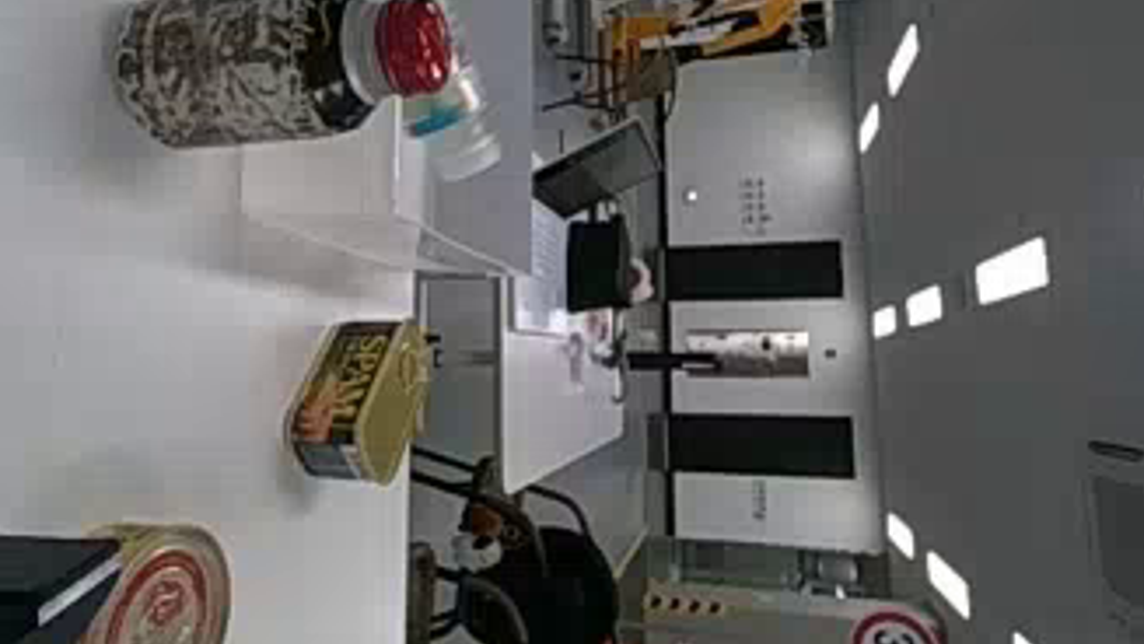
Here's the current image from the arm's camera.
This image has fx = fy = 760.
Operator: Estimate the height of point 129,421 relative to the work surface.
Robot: Its height is 0.0 centimeters.
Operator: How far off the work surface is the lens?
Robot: The camera is at 24.1 centimeters.
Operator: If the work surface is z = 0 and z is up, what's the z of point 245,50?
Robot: Its height is 6.4 centimeters.
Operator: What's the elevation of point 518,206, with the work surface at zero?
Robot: Its height is 7.5 centimeters.
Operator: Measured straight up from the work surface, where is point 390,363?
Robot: It's 4.6 centimeters up.
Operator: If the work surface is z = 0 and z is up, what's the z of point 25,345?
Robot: Its height is 0.0 centimeters.
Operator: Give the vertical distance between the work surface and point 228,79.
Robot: Its height is 5.4 centimeters.
